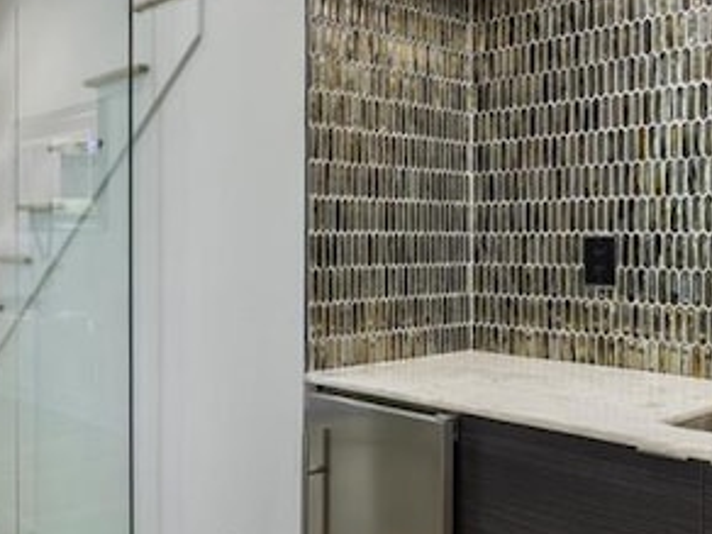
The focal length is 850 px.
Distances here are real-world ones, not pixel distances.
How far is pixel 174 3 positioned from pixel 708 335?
1.75m

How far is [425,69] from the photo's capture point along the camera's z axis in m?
2.50

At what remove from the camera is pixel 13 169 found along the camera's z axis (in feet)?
10.9

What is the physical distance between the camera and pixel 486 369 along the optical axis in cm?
234

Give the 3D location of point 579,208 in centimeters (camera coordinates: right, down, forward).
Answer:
(61, -17, 245)

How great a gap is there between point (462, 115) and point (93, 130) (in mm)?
1250

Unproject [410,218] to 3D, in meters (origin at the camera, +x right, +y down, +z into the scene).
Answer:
(0.15, -0.14, 2.45)

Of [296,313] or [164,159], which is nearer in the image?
[296,313]

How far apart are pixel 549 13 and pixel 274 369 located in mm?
1274

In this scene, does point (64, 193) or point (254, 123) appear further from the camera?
point (64, 193)

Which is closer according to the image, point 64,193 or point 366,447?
point 366,447

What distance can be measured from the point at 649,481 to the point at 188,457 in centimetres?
140

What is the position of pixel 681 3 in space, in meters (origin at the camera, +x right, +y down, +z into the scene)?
(0.81, -0.67, 2.21)

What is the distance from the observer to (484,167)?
8.72 ft

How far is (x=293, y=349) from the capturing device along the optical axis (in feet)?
7.26

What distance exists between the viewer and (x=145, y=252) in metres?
2.72

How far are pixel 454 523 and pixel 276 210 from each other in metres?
0.87

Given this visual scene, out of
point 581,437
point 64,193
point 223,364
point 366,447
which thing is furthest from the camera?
point 64,193

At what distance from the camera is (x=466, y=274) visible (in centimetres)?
266

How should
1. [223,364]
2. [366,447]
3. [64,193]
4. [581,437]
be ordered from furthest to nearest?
[64,193], [223,364], [366,447], [581,437]

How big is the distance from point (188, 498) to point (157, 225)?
33.0 inches

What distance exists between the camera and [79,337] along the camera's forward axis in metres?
2.97

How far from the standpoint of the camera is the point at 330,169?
7.19ft
